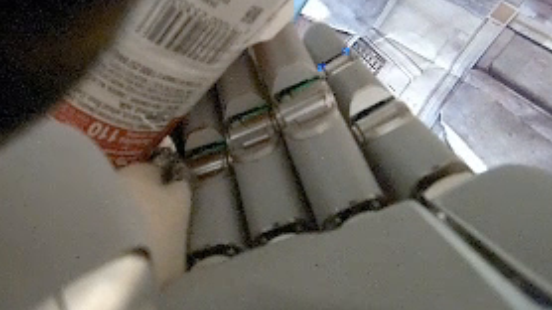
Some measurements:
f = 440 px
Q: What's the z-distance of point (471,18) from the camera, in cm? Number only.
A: 61.5
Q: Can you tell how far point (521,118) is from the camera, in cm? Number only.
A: 55.7
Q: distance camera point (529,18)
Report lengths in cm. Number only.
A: 56.3
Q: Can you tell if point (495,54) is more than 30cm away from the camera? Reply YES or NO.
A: YES
